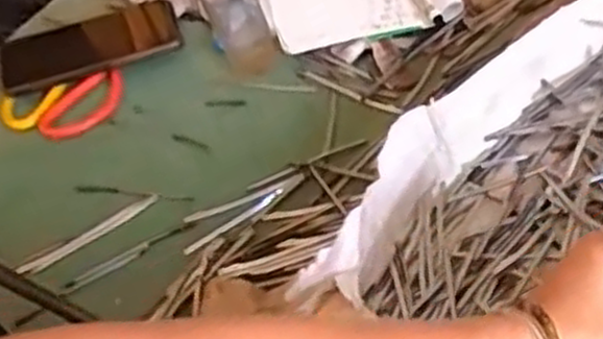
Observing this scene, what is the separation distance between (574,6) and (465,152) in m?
0.146

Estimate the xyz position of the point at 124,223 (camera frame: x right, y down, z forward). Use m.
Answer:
(-0.135, 0.044, 0.656)

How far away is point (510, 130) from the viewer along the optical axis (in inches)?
24.74

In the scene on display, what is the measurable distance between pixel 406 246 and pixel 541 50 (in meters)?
0.206

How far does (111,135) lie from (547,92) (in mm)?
385

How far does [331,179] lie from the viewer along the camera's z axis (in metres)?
0.645

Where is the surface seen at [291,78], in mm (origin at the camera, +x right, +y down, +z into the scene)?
(-6, -82, 750)

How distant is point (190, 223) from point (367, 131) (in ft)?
0.526

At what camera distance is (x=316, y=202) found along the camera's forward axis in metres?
0.631

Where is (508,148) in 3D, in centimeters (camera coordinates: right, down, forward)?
(16.4, -1.7, 61.8)

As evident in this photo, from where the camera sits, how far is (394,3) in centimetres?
76.9

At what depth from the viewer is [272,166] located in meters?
0.665

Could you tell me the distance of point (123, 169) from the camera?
27.53 inches

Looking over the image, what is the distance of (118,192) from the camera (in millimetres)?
681

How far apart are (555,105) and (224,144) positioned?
0.286 m

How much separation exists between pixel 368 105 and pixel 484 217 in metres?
0.169

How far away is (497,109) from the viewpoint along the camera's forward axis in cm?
62.7

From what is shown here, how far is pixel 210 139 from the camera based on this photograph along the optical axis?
2.387 feet
